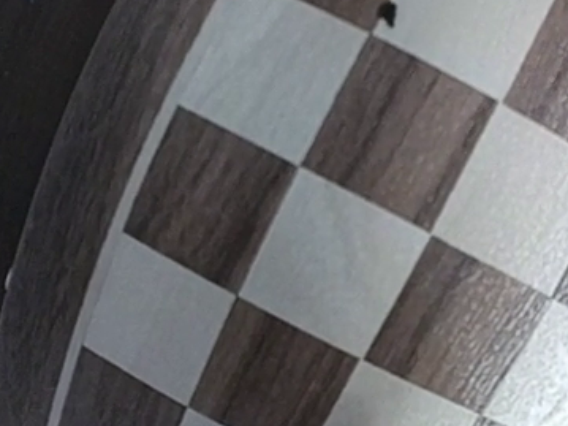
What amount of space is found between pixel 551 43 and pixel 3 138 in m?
0.158

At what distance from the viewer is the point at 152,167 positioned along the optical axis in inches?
4.49

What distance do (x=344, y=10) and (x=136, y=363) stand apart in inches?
3.57

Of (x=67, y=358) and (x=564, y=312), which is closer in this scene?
(x=564, y=312)

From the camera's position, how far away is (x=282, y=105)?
0.353 ft

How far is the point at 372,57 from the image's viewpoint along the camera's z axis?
0.339ft

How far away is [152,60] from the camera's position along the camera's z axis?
0.112 metres

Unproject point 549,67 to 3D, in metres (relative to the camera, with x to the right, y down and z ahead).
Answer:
(0.053, -0.031, 0.097)

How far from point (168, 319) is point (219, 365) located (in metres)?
0.015

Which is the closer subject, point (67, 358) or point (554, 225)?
point (554, 225)

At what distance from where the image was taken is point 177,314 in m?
0.116

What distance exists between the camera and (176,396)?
11.9cm

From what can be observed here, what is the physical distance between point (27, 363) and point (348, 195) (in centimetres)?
9.3

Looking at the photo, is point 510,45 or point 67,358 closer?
point 510,45

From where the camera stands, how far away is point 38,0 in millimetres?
152

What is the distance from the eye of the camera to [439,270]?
0.344 ft

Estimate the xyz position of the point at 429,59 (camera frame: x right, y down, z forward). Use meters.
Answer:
(0.028, -0.031, 0.101)

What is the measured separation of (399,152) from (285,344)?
47 mm

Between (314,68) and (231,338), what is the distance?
0.060 meters

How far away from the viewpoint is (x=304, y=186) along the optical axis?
4.27 inches

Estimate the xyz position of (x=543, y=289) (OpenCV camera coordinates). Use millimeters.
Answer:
(54, 16, 101)
